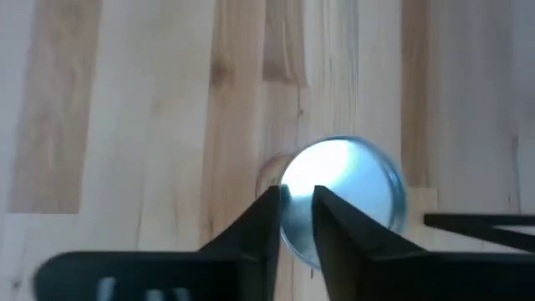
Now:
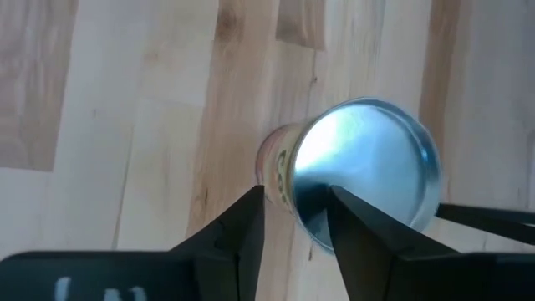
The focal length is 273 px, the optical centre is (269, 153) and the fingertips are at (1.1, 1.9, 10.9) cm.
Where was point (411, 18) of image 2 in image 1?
[384, 52]
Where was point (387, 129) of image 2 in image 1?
[362, 161]
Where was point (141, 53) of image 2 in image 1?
[148, 104]
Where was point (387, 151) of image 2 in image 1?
[363, 180]
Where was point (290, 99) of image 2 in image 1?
[280, 131]
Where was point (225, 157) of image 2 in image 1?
[226, 188]
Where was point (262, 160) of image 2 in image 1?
[260, 188]
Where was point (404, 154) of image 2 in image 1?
[377, 182]
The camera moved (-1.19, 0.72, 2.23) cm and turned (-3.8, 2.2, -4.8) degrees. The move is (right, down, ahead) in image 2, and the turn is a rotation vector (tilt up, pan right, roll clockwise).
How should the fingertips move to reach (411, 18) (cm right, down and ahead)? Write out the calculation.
In image 1: (384, 52)
Lens distortion: small
With the camera's turn undone = (384, 52) rotated by (3.8, -2.2, 4.8) degrees = (383, 42)
Parallax in x = 383 - 411 = -28 px
Pixels from centre = 383 - 269 = 114 px
Depth = (focal length · move right - pixels from centre · move ahead) / parallax = (273 · (-1.19) - 114 · 2.23) / (-28) = (-324.87 - 254.22) / (-28) = -579.09 / (-28) = 20.7 cm
Right of the camera ≈ 10.9 cm
Down from the camera ≈ -10.4 cm
Offset = (right, down, depth) - fingertips = (10.9, -10.4, 20.7) - (1.1, 1.9, 10.9) = (9.8, -12.3, 9.8) cm
Between the fingers? no
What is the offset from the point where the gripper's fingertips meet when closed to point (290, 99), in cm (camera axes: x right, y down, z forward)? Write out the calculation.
In image 1: (280, 131)
Lens distortion: small
With the camera's turn undone = (280, 131) rotated by (3.8, -2.2, 4.8) degrees = (272, 113)
Parallax in x = 272 - 290 = -18 px
Pixels from centre = 272 - 269 = 3 px
Depth = (focal length · move right - pixels from centre · move ahead) / parallax = (273 · (-1.19) - 3 · 2.23) / (-18) = (-324.87 - 6.69) / (-18) = -331.56 / (-18) = 18.4 cm
Right of the camera = (x - centre x) · depth / focal length = (290 - 269) · 18.4 / 273 = 1.4 cm
Down from the camera = (y - centre y) · depth / focal length = (99 - 153) · 18.4 / 273 = -3.6 cm
Offset = (right, down, depth) - fingertips = (1.4, -3.6, 18.4) - (1.1, 1.9, 10.9) = (0.3, -5.5, 7.5) cm
Between the fingers? no
